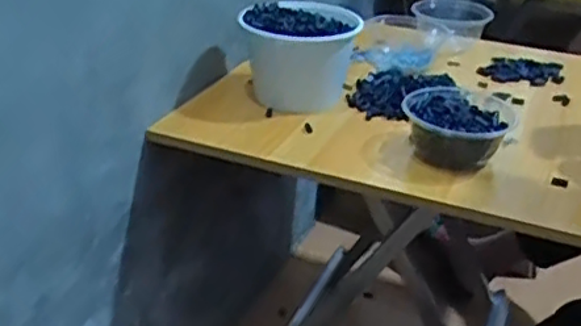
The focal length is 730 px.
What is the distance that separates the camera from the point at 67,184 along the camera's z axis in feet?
2.832

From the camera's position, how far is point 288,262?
1560mm

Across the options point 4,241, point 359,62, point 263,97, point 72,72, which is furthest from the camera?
point 359,62

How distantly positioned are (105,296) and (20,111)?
0.834ft

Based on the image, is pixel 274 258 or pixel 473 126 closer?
pixel 473 126

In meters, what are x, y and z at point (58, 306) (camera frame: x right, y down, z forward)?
(-0.266, 0.165, 0.837)

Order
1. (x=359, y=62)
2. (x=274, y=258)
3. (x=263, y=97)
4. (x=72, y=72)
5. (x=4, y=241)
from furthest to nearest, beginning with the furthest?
(x=274, y=258)
(x=359, y=62)
(x=263, y=97)
(x=72, y=72)
(x=4, y=241)

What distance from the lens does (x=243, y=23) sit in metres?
0.937

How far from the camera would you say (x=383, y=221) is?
3.357ft

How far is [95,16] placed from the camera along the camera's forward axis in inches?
35.51

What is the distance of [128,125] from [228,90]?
15.0 centimetres

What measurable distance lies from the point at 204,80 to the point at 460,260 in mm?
610

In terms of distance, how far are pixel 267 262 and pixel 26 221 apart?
31.49 inches

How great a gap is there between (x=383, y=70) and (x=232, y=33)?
23.0cm

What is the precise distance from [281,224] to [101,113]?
0.641 m

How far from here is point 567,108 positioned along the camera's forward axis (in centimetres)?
100.5

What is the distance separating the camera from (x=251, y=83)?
101.7 cm

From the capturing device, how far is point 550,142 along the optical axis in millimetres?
954

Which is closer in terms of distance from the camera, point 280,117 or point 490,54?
point 280,117

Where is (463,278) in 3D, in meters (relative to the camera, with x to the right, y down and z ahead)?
(0.320, 0.213, 1.361)

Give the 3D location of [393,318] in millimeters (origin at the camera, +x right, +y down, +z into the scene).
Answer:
(201, 304, 1434)

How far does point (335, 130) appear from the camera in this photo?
93.8 cm
